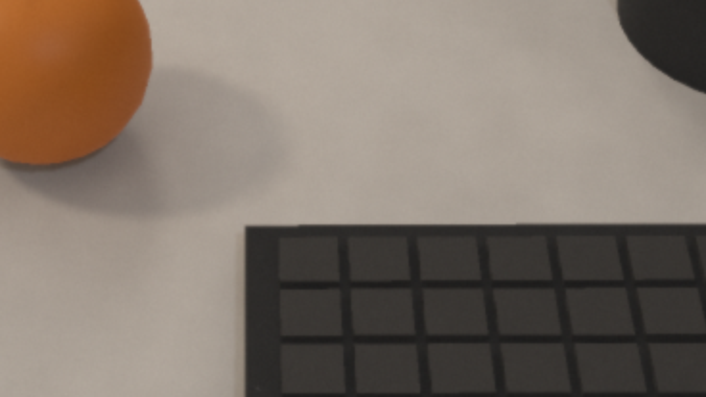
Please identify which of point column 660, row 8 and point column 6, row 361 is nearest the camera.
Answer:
point column 6, row 361
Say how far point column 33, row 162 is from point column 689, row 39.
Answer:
~20.4 cm
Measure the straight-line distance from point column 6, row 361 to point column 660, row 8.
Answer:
~22.9 cm
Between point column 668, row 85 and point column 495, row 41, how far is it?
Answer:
~5.6 cm
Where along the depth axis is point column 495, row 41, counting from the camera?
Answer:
~56.3 cm
